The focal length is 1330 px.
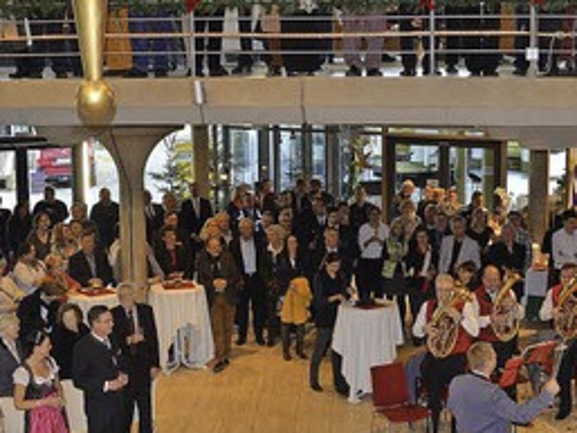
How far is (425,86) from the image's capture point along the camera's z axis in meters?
11.6

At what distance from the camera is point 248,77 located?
12.1 m

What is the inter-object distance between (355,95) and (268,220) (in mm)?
5178

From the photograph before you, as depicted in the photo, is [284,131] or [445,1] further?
[284,131]

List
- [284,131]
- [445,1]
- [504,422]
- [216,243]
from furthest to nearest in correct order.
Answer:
[284,131] > [216,243] > [445,1] > [504,422]

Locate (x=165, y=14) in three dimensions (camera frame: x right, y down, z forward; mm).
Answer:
(-1139, -1865, 12278)

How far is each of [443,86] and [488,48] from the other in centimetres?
125

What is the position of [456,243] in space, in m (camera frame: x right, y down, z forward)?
(2.02, 0.32, 15.97)

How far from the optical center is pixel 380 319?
46.1 feet

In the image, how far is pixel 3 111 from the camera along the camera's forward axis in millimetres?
12694

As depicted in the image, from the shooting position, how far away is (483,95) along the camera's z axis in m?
11.5

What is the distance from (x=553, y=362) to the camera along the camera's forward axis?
516 inches

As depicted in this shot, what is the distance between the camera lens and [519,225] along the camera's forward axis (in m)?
16.2

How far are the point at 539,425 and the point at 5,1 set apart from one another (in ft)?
21.9

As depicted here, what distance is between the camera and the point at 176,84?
1215 cm

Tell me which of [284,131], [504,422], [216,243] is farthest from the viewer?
[284,131]

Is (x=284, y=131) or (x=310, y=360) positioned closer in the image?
(x=310, y=360)

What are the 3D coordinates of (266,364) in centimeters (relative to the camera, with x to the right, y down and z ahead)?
(-26, 174, 1567)

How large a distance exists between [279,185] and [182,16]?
12.4 m

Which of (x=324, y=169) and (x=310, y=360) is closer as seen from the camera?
(x=310, y=360)

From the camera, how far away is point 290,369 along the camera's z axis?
15455mm

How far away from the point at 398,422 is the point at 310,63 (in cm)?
352

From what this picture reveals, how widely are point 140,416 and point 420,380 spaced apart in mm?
2710
